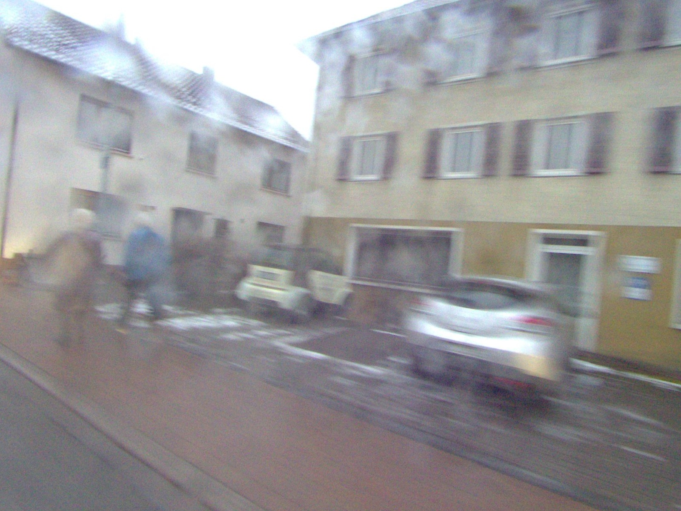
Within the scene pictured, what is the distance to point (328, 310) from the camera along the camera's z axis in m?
9.69

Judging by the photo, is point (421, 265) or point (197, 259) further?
point (421, 265)

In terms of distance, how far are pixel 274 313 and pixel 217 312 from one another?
4.31 ft

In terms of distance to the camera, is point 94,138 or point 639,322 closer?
point 639,322

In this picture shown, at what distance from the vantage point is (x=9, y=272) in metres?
12.0

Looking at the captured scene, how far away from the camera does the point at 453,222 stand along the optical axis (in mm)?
10191

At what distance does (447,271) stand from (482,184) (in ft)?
7.56

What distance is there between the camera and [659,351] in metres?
7.67

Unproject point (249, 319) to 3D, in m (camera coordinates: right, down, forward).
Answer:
(-1.84, 1.24, 8.55)

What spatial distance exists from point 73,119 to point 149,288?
986 centimetres

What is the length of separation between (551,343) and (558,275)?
5429 millimetres

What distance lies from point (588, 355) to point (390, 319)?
4.21 m

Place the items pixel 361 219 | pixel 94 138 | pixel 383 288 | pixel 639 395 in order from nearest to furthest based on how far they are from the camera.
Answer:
pixel 639 395 < pixel 383 288 < pixel 361 219 < pixel 94 138

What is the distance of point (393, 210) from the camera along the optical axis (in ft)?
36.8

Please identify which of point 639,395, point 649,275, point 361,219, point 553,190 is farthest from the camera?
point 361,219

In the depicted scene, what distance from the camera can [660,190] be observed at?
7.87 meters

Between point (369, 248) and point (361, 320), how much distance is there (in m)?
3.04

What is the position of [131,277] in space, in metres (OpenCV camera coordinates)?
(-2.89, 0.30, 5.93)

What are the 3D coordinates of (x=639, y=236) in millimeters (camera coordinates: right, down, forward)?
(5826, -354, 7989)

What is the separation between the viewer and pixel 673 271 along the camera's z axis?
25.1 ft

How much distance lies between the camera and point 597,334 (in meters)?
8.28

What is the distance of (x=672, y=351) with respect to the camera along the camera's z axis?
7.31 meters

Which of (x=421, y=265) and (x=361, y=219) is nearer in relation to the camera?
(x=421, y=265)
